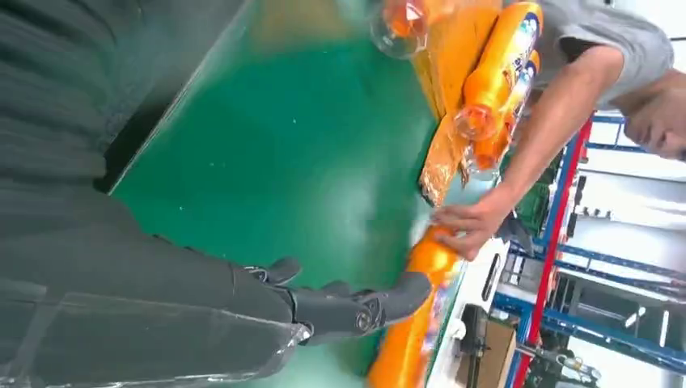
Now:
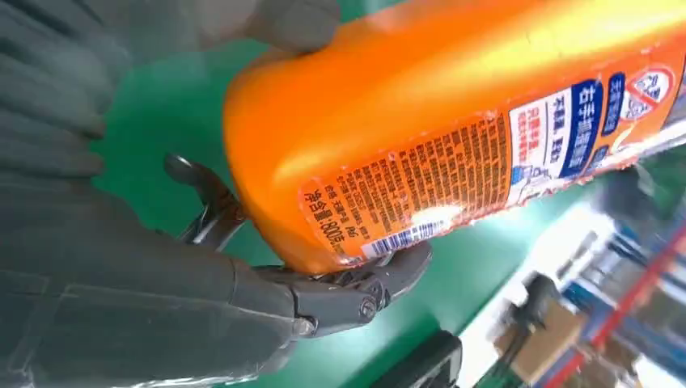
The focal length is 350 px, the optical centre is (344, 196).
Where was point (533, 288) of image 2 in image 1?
[469, 319]
